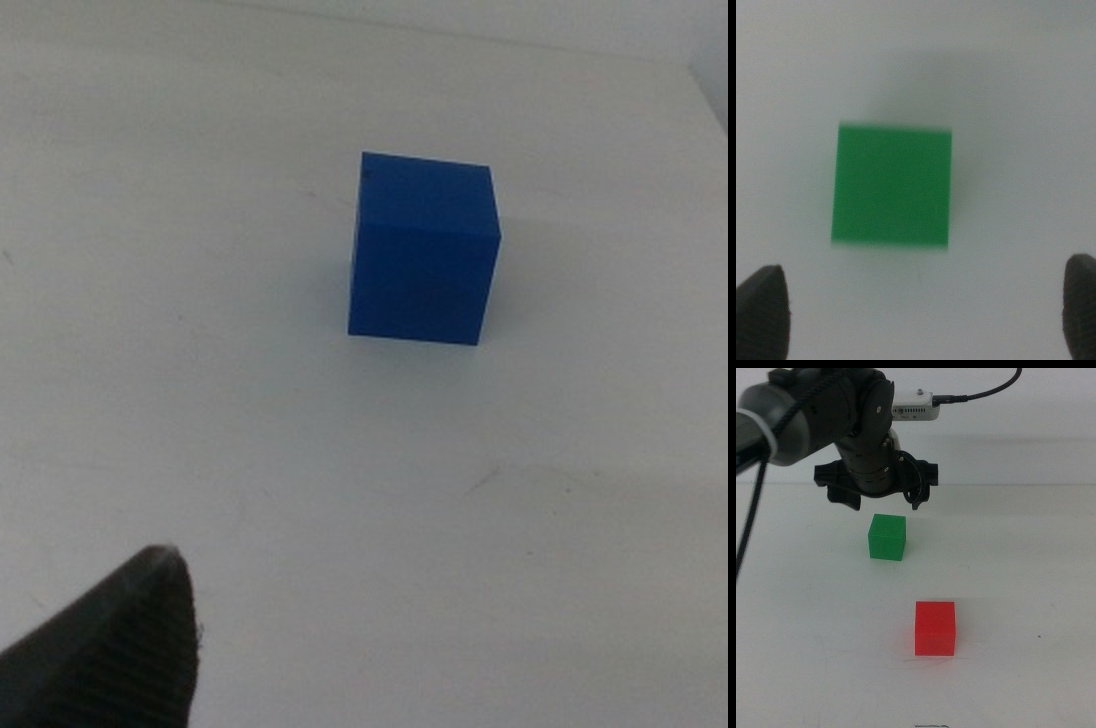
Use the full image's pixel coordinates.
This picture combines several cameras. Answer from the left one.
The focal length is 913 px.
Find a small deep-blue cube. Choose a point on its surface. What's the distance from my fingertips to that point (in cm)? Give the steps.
Where the fingertips would meet: pixel (478, 606), depth: about 11.9 cm
Small deep-blue cube: pixel (423, 249), depth: about 33.2 cm
Forward = object depth - fingertip depth = 33.2 - 11.9 = 21.3 cm
Right of the fingertips: about -0.8 cm
Down from the fingertips: about -7.2 cm
Distance = sqrt(forward^2 + right^2 + down^2) = sqrt(21.3^2 + (-0.8)^2 + (-7.2)^2) = 22.5 cm
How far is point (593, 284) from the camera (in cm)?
39.9
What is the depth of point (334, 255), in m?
0.382
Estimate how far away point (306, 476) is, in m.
0.286
